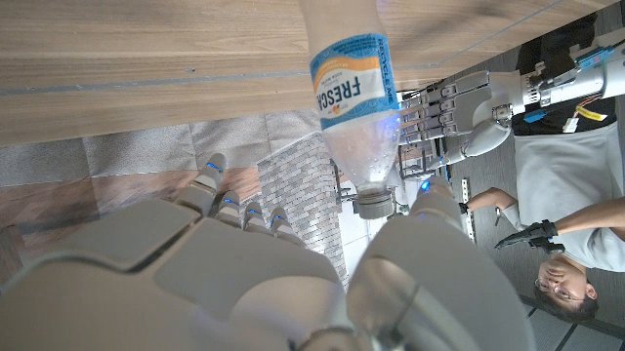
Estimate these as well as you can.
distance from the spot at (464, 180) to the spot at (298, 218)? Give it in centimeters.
It's about 186.3 cm.
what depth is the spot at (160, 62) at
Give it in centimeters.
I'd estimate 28.5 cm.
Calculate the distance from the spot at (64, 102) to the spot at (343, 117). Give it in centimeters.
42.8 cm
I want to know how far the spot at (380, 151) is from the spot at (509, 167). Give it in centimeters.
Somewhere around 202.0 cm.
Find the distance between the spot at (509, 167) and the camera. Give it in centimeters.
Roughly 159.3 cm.
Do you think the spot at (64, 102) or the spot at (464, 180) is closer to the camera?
The spot at (64, 102) is nearer the lens.
